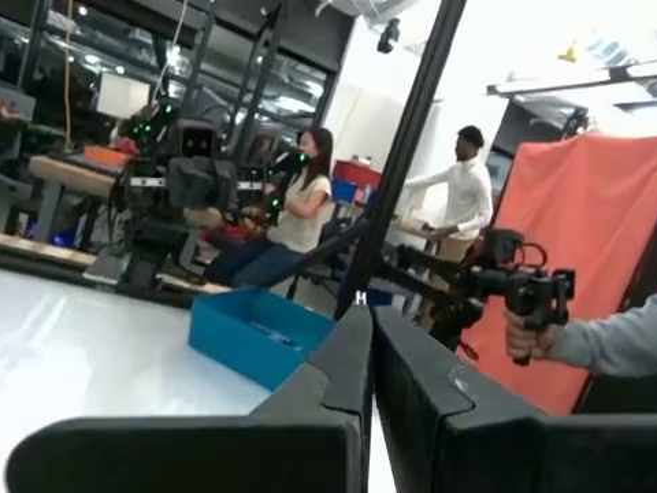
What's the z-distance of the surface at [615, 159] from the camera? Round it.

256 centimetres.

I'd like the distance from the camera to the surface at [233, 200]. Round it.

Depth: 59 centimetres.

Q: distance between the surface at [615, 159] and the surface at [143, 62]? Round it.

The distance is about 342 centimetres.

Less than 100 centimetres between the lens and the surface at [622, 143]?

no

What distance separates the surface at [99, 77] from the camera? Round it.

Looks like 338 centimetres.

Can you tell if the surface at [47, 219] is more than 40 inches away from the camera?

yes

